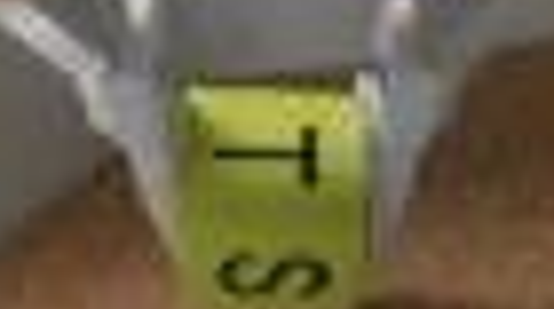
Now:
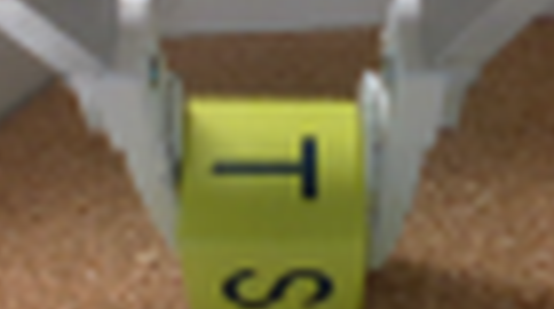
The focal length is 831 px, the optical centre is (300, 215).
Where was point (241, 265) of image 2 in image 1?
moved
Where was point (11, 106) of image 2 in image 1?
[103, 160]
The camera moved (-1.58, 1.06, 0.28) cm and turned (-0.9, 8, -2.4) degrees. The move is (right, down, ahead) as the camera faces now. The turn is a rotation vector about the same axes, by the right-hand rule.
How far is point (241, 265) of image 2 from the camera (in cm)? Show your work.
Match in image 1: it moved, so can't triangulate
Depth ≈ 17.1 cm
